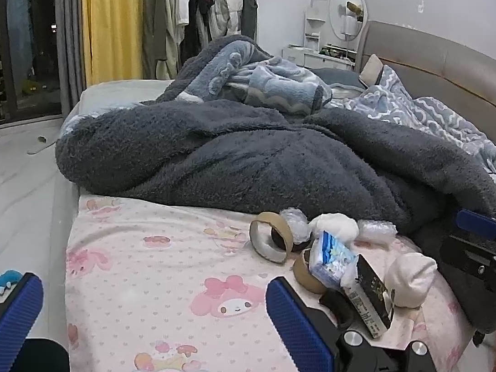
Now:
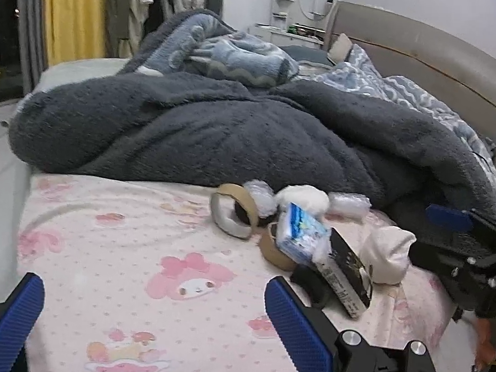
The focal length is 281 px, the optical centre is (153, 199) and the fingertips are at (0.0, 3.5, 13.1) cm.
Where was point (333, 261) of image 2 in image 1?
[358, 285]
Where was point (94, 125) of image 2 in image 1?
[143, 152]
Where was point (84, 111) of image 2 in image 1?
[133, 138]
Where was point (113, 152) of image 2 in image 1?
[160, 178]
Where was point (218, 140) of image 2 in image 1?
[258, 170]
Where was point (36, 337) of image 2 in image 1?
[83, 347]
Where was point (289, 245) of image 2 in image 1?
[320, 270]
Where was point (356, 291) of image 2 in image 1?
[378, 313]
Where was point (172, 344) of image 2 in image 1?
[212, 357]
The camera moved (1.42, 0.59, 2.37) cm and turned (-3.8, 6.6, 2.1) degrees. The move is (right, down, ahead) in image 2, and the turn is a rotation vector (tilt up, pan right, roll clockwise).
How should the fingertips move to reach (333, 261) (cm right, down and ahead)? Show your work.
Match in image 1: (358, 285)
Lens distortion: too large to triangulate
Depth by eye: about 18.8 cm
Right of the camera: about 14.4 cm
Down from the camera: about 5.0 cm
Offset = (right, down, depth) - fingertips = (14.4, 5.0, 18.8) - (0.0, 3.5, 13.1) = (14.4, 1.5, 5.7) cm
Between the fingers? no
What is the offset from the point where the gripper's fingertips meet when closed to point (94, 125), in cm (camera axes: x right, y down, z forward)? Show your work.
Match in image 1: (143, 152)
Lens distortion: too large to triangulate
Depth by eye: about 32.5 cm
Right of the camera: about -7.1 cm
Down from the camera: about -8.8 cm
Offset = (right, down, depth) - fingertips = (-7.1, -8.8, 32.5) - (0.0, 3.5, 13.1) = (-7.1, -12.3, 19.4) cm
Between the fingers? no
